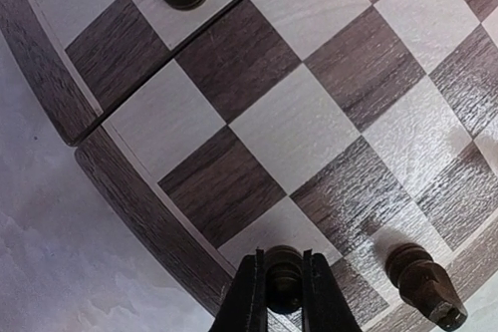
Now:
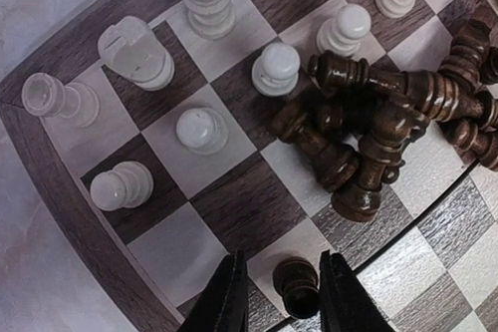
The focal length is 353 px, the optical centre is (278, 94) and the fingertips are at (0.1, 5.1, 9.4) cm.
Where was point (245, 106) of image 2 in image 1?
out of view
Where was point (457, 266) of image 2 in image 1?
[387, 2]
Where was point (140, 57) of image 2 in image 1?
out of view
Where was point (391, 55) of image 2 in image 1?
out of view
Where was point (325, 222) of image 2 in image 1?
out of view
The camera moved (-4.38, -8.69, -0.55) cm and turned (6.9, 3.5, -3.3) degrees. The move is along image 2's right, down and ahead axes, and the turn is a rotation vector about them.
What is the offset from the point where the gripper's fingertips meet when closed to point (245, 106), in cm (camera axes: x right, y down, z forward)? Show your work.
Same point in image 1: out of view, so can't triangulate
Depth: about 12.4 cm
Right of the camera = (x - centre x) * depth / focal length = (245 - 278) * 12.4 / 353 = -1.2 cm
Down from the camera = (y - centre y) * depth / focal length = (106 - 94) * 12.4 / 353 = 0.4 cm
Offset = (right, down, depth) - fingertips = (-1.2, 0.4, 12.4) - (0.1, 5.1, 9.4) = (-1.3, -4.7, 3.0) cm
Between the fingers? no
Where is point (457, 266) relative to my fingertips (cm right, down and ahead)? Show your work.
Same point in image 1: (387, 2)
Lens distortion: too large to triangulate
Depth: about 12.2 cm
Right of the camera: about 7.5 cm
Down from the camera: about 7.2 cm
Offset = (right, down, depth) - fingertips = (7.5, 7.2, 12.2) - (0.1, 5.1, 9.4) = (7.4, 2.1, 2.8) cm
Between the fingers? no
